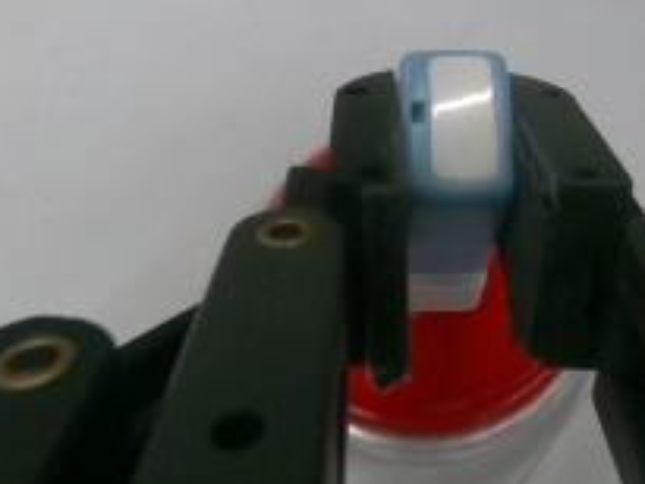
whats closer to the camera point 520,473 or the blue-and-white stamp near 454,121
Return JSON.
{"result": "blue-and-white stamp near 454,121"}
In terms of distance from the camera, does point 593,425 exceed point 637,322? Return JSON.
{"result": true}
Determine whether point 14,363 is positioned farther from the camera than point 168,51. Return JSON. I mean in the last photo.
{"result": false}
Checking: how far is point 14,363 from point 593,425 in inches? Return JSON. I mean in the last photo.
{"result_in": 4.8}
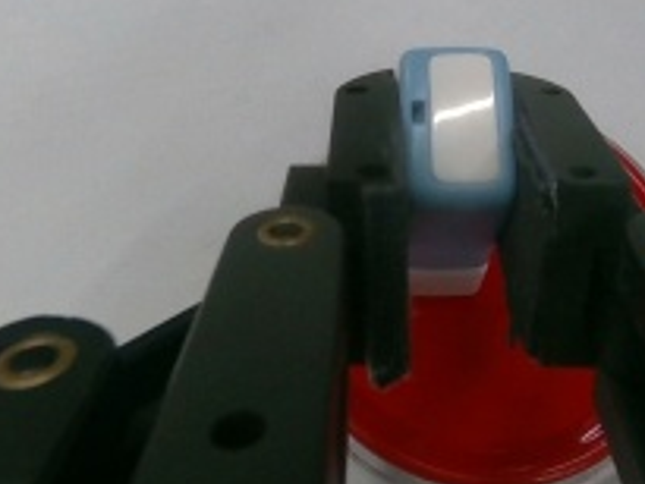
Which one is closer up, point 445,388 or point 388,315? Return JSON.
{"result": "point 388,315"}
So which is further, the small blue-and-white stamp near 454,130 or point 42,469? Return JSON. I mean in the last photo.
{"result": "small blue-and-white stamp near 454,130"}
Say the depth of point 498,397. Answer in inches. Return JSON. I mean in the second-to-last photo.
{"result_in": 5.4}
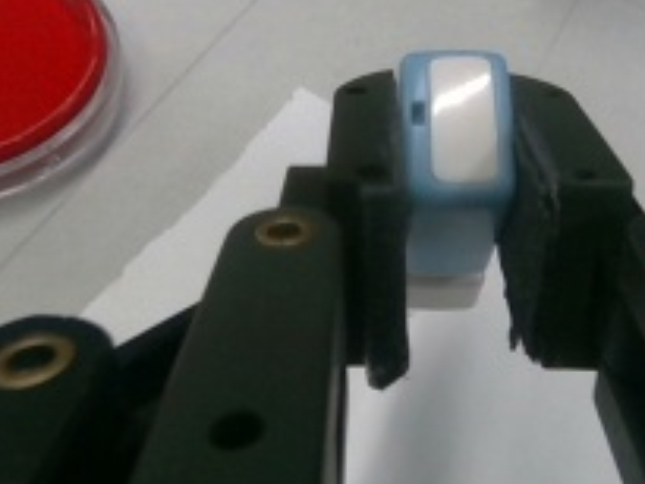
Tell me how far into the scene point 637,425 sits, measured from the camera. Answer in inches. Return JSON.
{"result_in": 2.9}
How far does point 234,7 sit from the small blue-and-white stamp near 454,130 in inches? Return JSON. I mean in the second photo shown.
{"result_in": 3.8}
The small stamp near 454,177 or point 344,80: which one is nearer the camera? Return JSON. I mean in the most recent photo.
{"result": "small stamp near 454,177"}
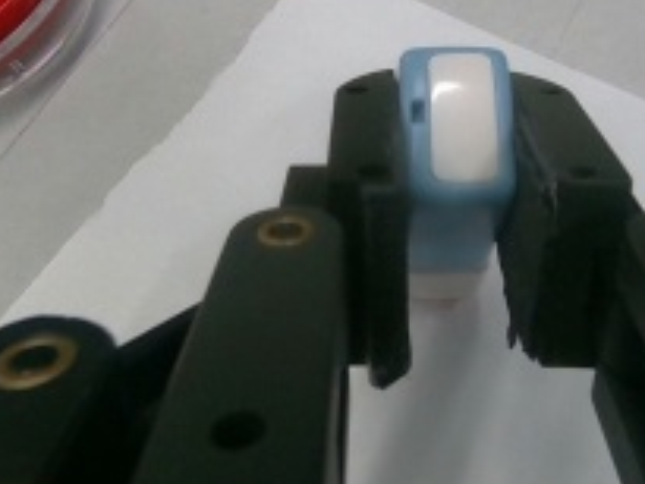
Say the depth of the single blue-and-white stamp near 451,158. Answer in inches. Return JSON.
{"result_in": 3.5}
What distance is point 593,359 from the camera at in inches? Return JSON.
{"result_in": 3.3}
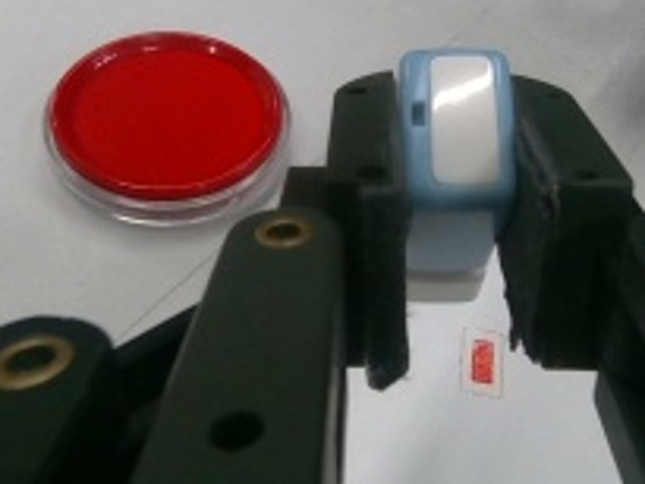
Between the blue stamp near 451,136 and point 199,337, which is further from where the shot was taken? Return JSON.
{"result": "blue stamp near 451,136"}
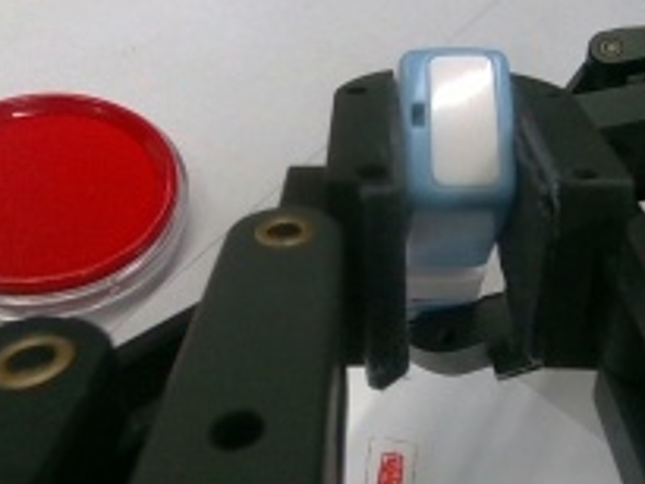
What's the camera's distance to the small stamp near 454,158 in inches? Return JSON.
{"result_in": 3.8}
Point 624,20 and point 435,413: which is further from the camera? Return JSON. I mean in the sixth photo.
{"result": "point 624,20"}
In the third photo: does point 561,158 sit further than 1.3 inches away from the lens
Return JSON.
{"result": true}
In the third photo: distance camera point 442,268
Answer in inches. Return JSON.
{"result_in": 4.2}
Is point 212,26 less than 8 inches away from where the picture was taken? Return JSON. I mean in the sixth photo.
{"result": false}
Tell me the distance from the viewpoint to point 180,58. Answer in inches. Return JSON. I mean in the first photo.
{"result_in": 8.2}
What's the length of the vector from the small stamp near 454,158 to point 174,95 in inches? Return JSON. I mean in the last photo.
{"result_in": 7.4}
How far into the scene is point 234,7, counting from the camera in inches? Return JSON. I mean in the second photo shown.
{"result_in": 6.7}
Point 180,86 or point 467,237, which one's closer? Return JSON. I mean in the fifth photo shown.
{"result": "point 467,237"}
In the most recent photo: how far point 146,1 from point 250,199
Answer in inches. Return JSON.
{"result_in": 4.5}
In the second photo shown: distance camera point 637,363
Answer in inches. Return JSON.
{"result_in": 2.8}
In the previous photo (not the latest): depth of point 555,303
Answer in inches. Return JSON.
{"result_in": 3.4}
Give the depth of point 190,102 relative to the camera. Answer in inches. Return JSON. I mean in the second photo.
{"result_in": 6.4}
